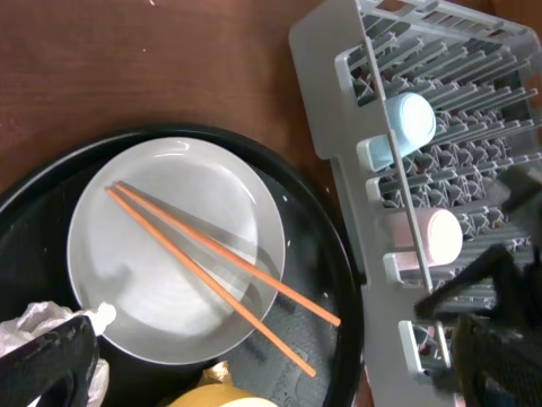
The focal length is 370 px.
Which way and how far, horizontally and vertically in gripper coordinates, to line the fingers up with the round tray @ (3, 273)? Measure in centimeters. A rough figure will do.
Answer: 19 cm to the left; 8 cm down.
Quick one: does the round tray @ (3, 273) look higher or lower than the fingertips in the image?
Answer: Higher.
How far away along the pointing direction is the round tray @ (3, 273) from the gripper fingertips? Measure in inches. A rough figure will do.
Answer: 5 in.
